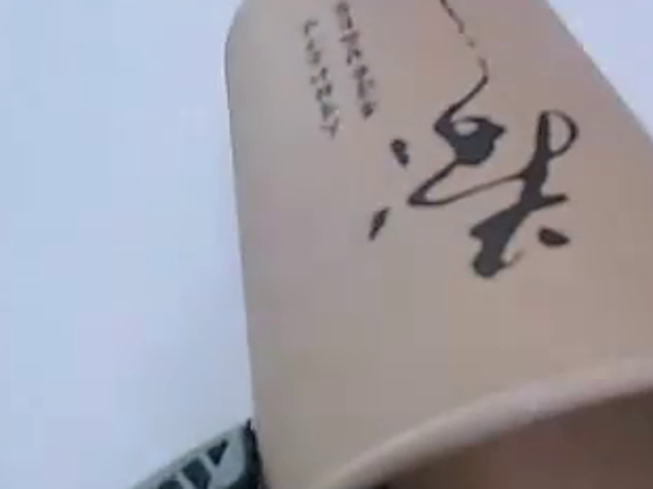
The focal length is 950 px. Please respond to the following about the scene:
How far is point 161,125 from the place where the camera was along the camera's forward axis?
12.12 inches

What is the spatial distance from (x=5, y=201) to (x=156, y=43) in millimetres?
88

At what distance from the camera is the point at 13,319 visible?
0.34m

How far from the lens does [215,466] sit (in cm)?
12.3

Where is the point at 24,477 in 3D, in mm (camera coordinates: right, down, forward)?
(-104, 80, 323)

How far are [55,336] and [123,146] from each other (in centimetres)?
6.9

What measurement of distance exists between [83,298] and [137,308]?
2.7 cm

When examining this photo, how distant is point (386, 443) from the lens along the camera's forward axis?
97 mm

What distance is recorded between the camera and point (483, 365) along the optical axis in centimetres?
9.6

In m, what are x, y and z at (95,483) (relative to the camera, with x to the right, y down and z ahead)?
(-0.074, 0.077, 0.301)

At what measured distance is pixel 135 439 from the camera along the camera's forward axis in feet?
0.96

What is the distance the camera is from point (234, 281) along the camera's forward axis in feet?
0.92

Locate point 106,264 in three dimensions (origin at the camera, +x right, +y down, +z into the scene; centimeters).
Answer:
(-7.3, 0.7, 31.4)

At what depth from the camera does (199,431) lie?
279 millimetres

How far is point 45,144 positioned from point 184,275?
0.09 meters

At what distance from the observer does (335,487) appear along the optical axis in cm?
10.1
